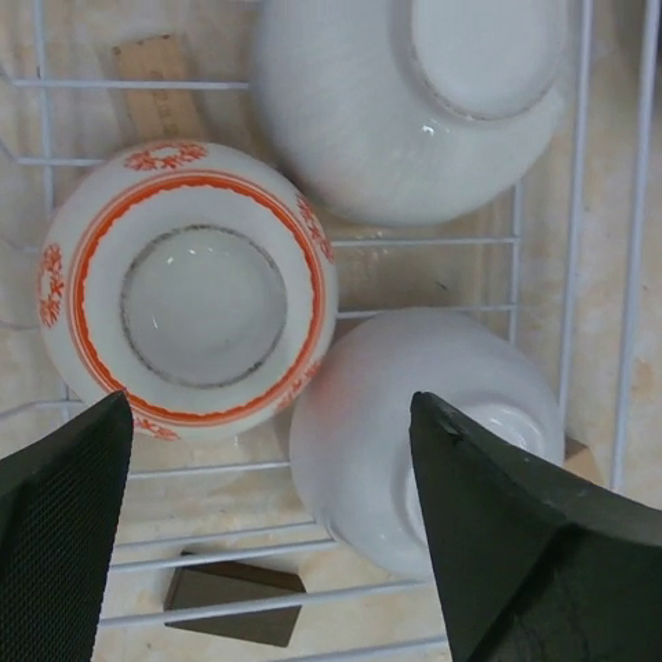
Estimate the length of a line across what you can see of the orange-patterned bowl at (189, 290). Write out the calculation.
Physical span ~ 9.8 cm
Opposite edges: (54, 217), (318, 360)
Span in pixels = sqrt((318 - 54)**2 + (360 - 217)**2) = 300 px
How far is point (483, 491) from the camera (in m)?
0.098
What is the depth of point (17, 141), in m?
0.235
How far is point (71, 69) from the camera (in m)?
0.234
